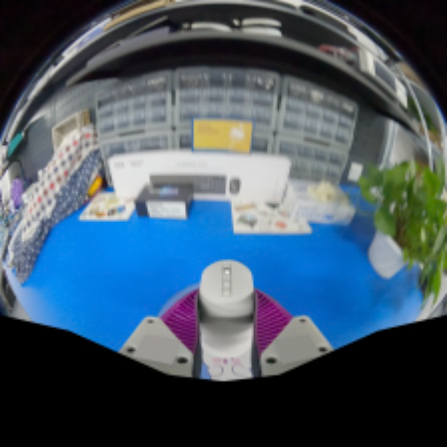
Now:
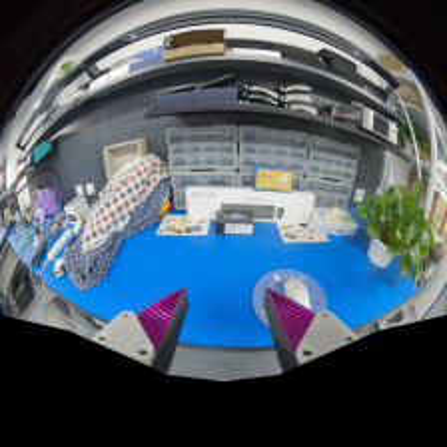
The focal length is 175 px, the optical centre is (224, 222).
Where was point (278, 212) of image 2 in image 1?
[231, 184]
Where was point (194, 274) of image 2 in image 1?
[94, 276]
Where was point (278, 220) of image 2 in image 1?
[232, 197]
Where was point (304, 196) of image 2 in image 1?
[272, 161]
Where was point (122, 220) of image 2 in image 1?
[49, 204]
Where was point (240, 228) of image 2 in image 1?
[167, 208]
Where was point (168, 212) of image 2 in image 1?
[101, 191]
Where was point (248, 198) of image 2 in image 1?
[184, 165]
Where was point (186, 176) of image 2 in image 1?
[115, 144]
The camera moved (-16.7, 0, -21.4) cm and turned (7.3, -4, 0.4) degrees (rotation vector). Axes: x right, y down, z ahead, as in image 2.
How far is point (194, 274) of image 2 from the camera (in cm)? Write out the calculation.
Match in image 1: (94, 276)
Lens distortion: too large to triangulate
Depth: about 49.5 cm
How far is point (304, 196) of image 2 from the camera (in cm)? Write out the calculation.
Match in image 1: (272, 161)
Lens distortion: too large to triangulate
Depth: about 65.1 cm
